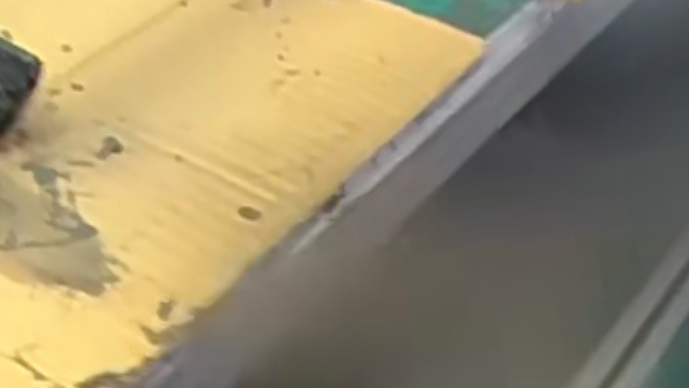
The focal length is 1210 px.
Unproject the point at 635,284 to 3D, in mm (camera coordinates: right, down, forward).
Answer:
(213, 66, 904)

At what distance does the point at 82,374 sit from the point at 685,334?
2.258ft

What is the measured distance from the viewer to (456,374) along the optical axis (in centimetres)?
82.8

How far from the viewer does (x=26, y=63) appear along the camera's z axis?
0.476 metres

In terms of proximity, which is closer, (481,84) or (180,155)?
(180,155)

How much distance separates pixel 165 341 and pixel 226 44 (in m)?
0.184

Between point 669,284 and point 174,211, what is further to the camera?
point 669,284

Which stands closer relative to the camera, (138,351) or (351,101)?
(138,351)

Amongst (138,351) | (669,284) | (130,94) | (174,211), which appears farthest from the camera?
(669,284)

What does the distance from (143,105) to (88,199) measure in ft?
0.208

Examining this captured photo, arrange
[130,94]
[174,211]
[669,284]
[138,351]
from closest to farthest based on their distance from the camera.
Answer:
[138,351] < [174,211] < [130,94] < [669,284]

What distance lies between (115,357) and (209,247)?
0.062 metres

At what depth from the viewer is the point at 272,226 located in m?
0.435

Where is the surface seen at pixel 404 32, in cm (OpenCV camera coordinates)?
(2.7, -7.3, 54.4)

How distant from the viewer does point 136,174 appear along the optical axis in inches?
17.78

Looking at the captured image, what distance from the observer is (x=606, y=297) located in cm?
87.5

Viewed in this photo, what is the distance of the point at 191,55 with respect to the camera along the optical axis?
1.724ft

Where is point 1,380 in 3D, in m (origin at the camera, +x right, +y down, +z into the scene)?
(-0.103, 0.056, 0.360)

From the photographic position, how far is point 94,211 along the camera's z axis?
0.431 meters

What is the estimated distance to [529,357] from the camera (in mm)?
823

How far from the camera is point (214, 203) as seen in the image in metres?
0.438

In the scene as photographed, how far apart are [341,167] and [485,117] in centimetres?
10.1

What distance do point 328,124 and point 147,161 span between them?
73 millimetres
